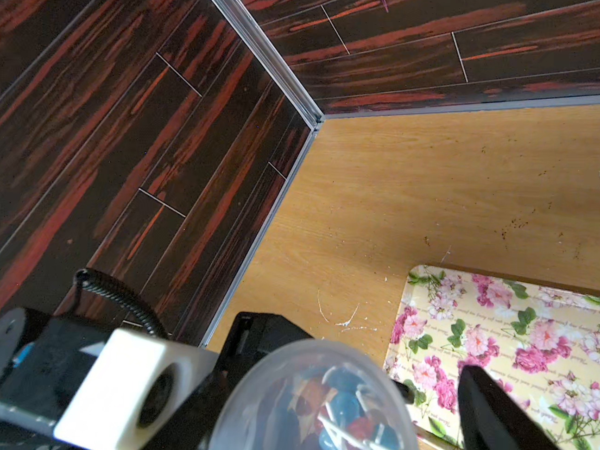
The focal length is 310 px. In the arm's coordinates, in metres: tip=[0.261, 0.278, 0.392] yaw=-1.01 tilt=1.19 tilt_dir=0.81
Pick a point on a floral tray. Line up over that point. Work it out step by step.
Floral tray: pixel (571, 351)
Going straight down, the gripper lands at: (510, 445)
Offset right in the picture ≈ 0.091 m
Offset up in the picture ≈ 0.083 m
Picture right, in the arm's axes = (cos(yaw), sin(yaw)) = (cos(-1.01), sin(-1.01)) = (0.532, -0.847)
Picture up, in the arm's axes = (-sin(yaw), cos(yaw)) = (0.847, 0.532)
Move = offset right * picture right + offset up * picture up = 0.091 * (0.532, -0.847) + 0.083 * (0.847, 0.532) = (0.119, -0.033) m
Target = tip + move = (0.261, 0.278) + (0.119, -0.033) = (0.380, 0.245) m
Length of the move = sqrt(0.119^2 + (-0.033)^2) = 0.123 m
Lined up already (within 0.02 m)? 0.123 >= 0.02, so no
